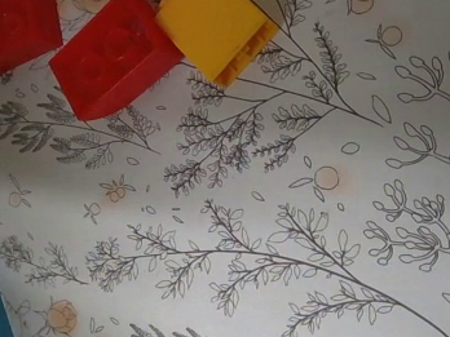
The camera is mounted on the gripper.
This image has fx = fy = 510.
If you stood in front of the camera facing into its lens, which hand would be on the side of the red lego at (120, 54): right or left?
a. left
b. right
b.
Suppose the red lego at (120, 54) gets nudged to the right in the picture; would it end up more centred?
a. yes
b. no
a.
